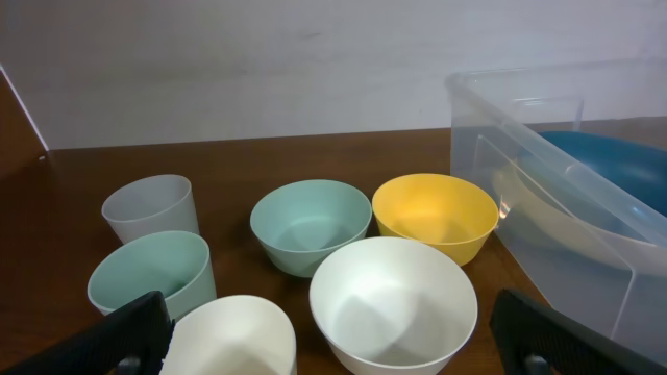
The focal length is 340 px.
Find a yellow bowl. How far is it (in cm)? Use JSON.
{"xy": [434, 209], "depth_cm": 39.0}
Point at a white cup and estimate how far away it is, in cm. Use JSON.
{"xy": [156, 196], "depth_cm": 33.9}
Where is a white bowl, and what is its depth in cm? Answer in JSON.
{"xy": [394, 300], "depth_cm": 28.2}
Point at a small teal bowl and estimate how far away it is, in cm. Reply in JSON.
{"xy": [311, 217], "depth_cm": 39.3}
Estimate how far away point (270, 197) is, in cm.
35.9
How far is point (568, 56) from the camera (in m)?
0.544
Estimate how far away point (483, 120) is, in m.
0.342
